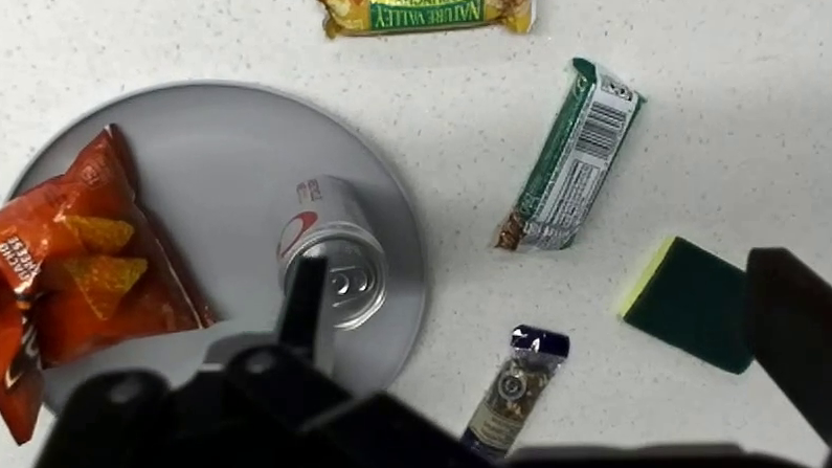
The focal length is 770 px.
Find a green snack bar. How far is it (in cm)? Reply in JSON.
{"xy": [576, 161], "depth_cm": 48.7}
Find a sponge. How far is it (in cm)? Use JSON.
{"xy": [692, 306], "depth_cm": 54.7}
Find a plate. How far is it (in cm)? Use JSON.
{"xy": [221, 133], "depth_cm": 46.1}
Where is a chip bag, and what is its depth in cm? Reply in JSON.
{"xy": [85, 268], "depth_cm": 42.5}
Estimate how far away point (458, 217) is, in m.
0.51
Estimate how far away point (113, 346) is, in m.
0.47
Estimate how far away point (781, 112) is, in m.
0.52
